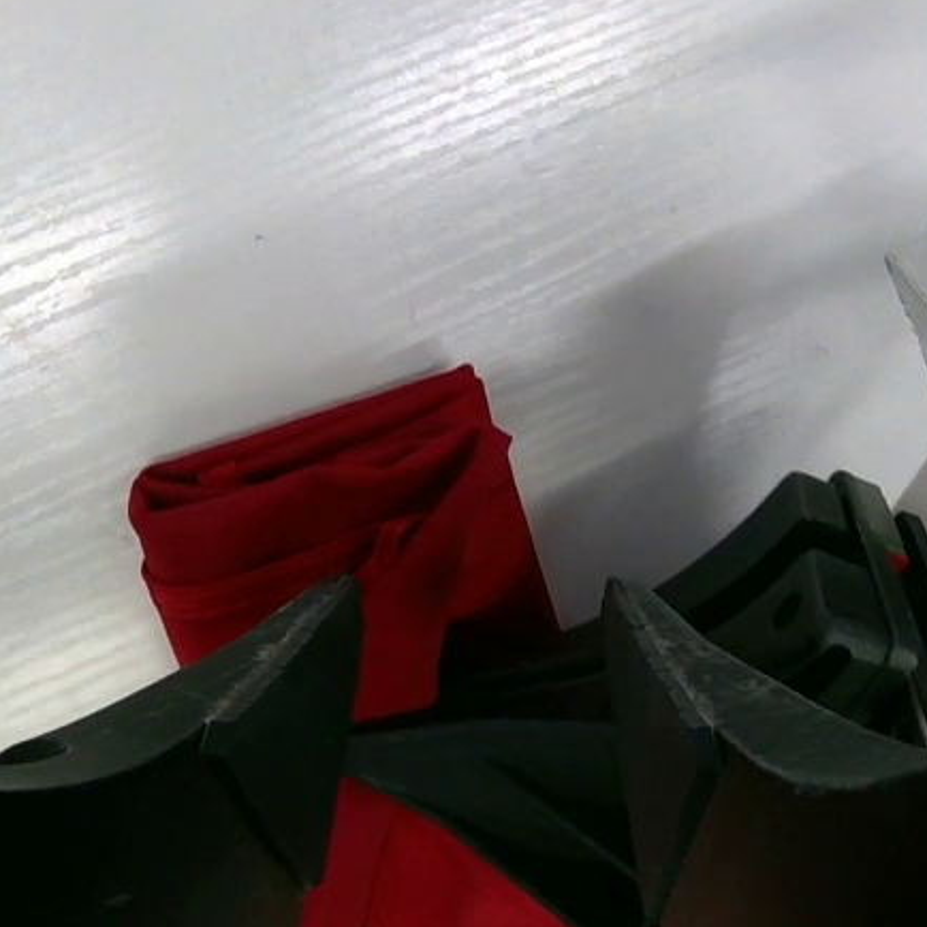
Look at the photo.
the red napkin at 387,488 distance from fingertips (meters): 0.035
